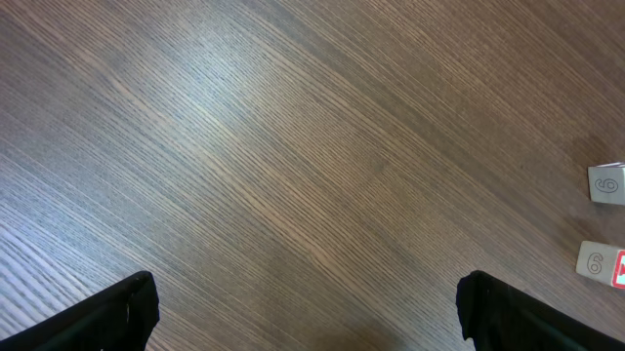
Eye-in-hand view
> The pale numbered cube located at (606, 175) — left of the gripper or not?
no
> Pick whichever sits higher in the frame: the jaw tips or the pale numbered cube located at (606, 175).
the pale numbered cube located at (606, 175)
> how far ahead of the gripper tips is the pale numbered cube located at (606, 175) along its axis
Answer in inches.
6.3 inches
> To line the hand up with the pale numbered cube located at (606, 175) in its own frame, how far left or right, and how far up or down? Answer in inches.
right 9.4 inches, down 1.5 inches
